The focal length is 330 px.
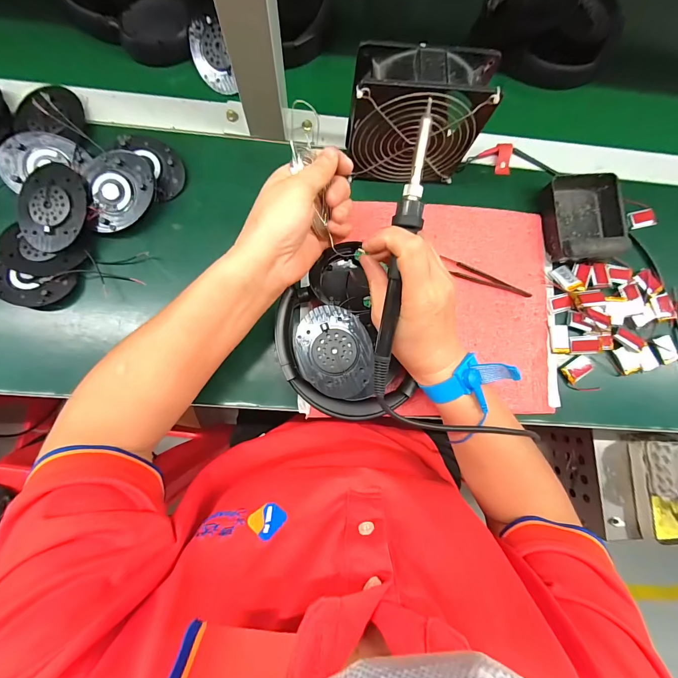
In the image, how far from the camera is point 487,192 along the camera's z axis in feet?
1.291

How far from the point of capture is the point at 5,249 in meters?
0.328

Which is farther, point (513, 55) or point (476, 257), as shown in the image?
point (513, 55)

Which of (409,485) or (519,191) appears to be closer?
(409,485)

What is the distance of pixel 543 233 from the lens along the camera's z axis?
1.245 ft

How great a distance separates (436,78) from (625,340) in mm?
335

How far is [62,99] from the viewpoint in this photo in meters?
0.355

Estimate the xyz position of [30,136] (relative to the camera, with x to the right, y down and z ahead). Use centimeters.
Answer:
(-30.7, -20.1, 32.8)

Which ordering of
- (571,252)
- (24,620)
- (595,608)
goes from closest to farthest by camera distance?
(24,620) → (595,608) → (571,252)

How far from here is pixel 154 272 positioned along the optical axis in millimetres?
344

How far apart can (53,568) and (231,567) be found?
94mm

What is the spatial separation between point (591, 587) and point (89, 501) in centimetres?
34.7

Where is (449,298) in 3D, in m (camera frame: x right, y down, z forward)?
(0.084, -0.031, 0.250)

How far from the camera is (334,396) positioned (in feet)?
1.010

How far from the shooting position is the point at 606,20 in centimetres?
39.8

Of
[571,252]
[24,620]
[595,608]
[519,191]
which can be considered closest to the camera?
[24,620]

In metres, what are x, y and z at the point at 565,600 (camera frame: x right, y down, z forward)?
(0.151, 0.174, 0.219)

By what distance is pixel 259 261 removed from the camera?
24.1 cm

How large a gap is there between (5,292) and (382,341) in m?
0.366

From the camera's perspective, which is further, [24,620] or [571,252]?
[571,252]

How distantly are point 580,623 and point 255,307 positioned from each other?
304 mm

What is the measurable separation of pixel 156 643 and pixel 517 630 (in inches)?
7.70

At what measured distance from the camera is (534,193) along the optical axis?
389 millimetres
